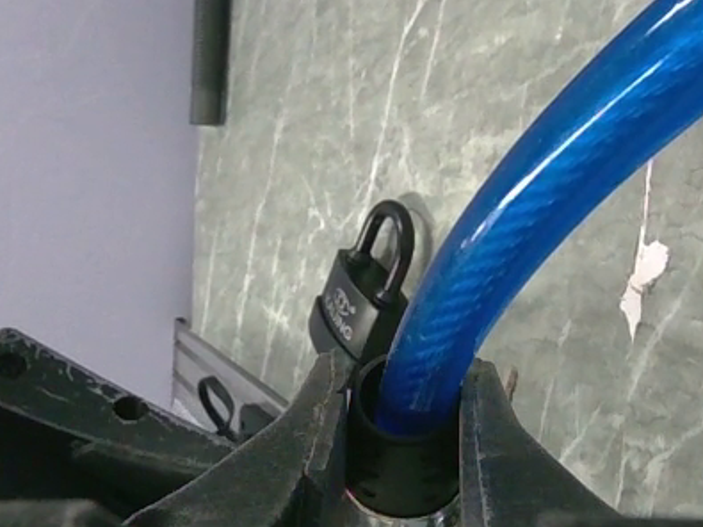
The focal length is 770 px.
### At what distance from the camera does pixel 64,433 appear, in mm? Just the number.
205

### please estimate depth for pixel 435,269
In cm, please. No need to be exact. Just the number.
11

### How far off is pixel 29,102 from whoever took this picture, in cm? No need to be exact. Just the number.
65

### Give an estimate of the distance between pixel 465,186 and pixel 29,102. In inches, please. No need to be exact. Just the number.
18

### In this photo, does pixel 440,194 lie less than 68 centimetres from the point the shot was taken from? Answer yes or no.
yes

